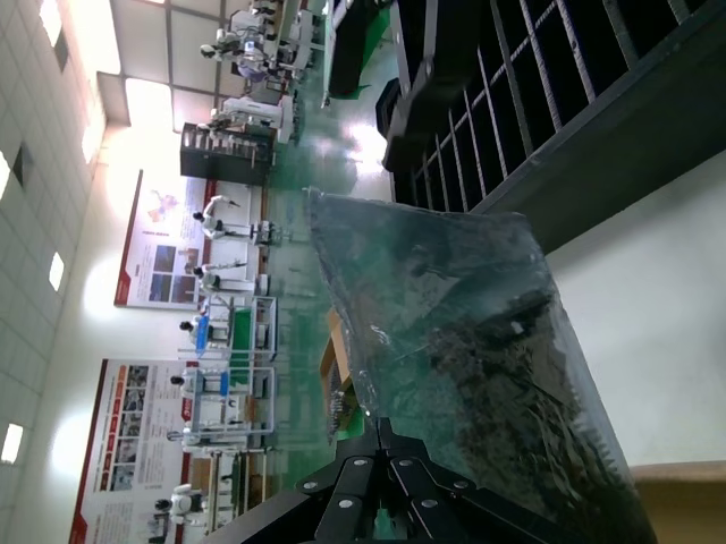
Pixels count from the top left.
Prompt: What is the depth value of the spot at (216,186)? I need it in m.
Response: ~8.29 m

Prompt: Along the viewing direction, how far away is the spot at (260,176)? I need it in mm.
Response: ~8175 mm

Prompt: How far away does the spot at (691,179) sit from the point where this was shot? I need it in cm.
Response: ~40 cm

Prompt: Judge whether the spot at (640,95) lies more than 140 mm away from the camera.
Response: yes

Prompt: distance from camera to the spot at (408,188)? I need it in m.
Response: ~0.67 m

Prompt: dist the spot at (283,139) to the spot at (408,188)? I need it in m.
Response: ~6.33 m

